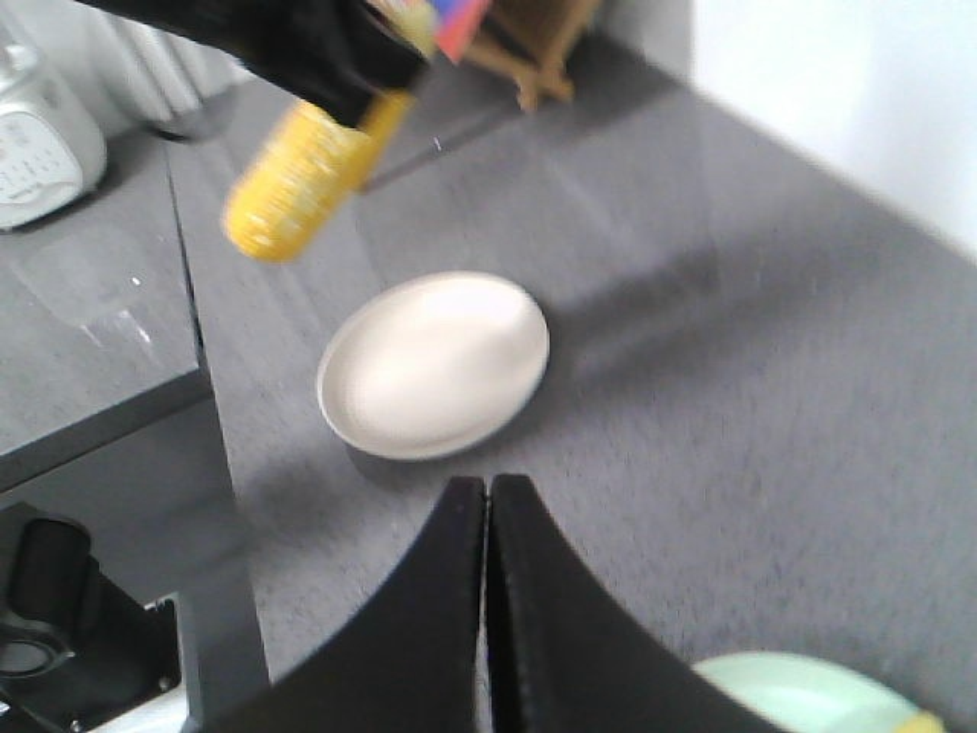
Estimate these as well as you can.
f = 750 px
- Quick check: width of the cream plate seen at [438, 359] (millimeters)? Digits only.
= 194
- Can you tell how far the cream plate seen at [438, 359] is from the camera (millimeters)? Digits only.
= 643
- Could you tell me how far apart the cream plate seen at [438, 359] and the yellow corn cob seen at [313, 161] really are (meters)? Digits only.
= 0.302
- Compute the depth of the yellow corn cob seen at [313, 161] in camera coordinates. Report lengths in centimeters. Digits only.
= 36.2
